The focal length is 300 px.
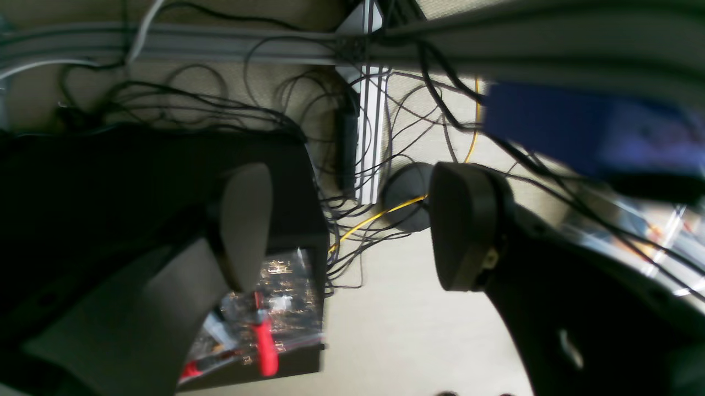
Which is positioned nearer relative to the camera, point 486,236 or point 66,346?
point 66,346

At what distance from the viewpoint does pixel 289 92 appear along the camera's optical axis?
1.082 feet

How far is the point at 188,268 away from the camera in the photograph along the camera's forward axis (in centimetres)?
7.2

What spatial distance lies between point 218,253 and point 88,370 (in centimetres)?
3.5

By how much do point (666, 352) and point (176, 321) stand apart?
0.092 m

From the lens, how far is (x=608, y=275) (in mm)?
55

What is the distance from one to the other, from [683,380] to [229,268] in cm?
9.4

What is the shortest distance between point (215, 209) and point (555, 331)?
3.33 inches

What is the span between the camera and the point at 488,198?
78mm

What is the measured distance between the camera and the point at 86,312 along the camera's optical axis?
5.0 centimetres

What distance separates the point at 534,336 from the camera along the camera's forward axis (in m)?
0.068

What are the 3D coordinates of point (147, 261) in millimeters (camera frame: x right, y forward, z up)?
(-45, 63, -13)

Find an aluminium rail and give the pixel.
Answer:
(221, 47)

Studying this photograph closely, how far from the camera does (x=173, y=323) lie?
0.068 m

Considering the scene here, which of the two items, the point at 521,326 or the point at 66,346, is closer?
the point at 66,346

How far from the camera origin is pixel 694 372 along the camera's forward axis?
4.2 cm

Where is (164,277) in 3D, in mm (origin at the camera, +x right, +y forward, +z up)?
(-42, 65, -17)
